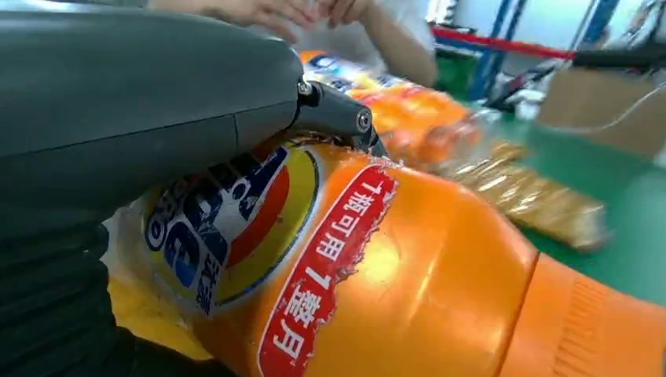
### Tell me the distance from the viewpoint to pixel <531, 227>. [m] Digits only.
0.320

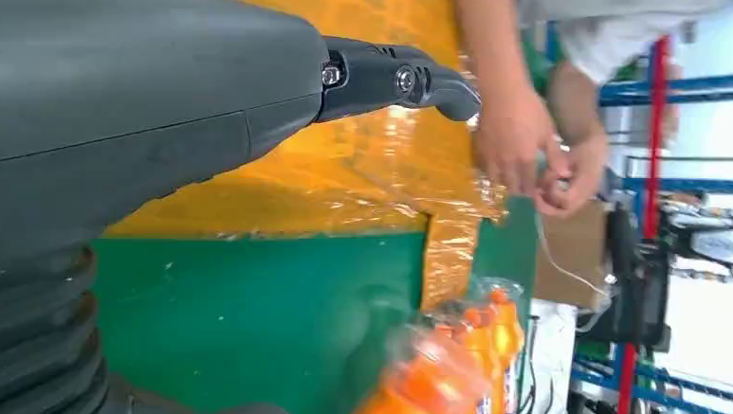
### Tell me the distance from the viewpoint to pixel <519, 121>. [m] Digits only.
0.455

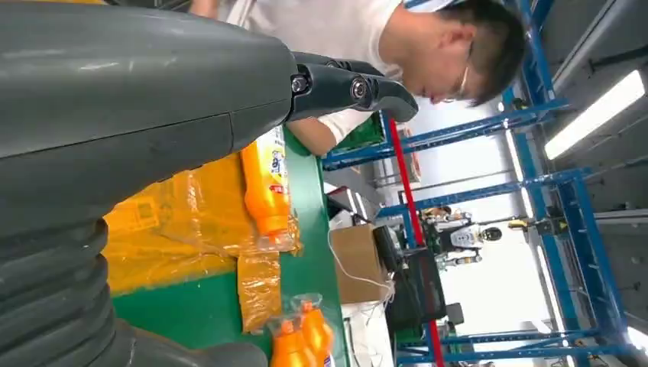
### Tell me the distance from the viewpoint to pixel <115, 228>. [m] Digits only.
0.351

